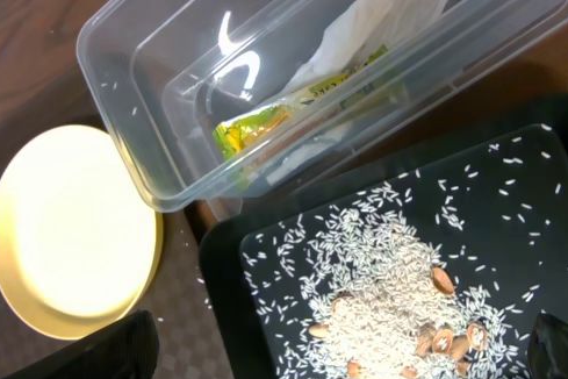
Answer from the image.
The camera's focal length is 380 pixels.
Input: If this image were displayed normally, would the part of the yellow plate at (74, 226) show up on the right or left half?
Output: left
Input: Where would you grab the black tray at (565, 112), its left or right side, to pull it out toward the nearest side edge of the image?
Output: right
